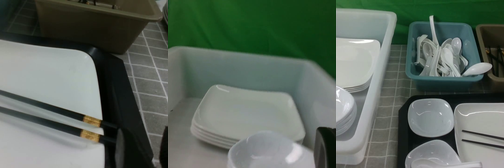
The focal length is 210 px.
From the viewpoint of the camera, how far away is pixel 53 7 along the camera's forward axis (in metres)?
0.337

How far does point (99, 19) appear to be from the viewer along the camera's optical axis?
0.349m

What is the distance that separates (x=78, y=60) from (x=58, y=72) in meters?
0.043

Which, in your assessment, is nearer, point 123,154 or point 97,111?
point 123,154

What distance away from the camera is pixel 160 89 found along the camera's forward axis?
0.356m

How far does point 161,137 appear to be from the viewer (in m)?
0.282

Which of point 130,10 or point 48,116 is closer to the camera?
point 48,116

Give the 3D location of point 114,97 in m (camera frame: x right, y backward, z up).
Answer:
(0.040, -0.283, -0.018)

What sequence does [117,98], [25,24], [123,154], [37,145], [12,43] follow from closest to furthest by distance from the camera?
[123,154] → [37,145] → [117,98] → [12,43] → [25,24]

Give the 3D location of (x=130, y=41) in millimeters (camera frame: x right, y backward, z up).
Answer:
(84, -389, 77)

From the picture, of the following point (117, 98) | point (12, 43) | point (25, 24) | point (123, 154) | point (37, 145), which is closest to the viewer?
point (123, 154)

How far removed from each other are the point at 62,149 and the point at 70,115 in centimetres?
4.7

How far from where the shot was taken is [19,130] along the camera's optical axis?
238 millimetres

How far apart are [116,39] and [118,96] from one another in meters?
0.143

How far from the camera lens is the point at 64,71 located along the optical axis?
12.99 inches

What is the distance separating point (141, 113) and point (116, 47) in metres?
0.149

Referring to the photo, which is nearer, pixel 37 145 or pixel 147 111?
pixel 37 145

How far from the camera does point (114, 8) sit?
0.556 meters

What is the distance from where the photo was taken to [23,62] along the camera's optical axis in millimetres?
327

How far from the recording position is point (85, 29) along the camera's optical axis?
370 millimetres

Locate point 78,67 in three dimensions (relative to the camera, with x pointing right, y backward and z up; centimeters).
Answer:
(-0.9, -34.0, 2.6)

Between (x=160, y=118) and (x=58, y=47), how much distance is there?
201mm

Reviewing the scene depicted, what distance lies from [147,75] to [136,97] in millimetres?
68
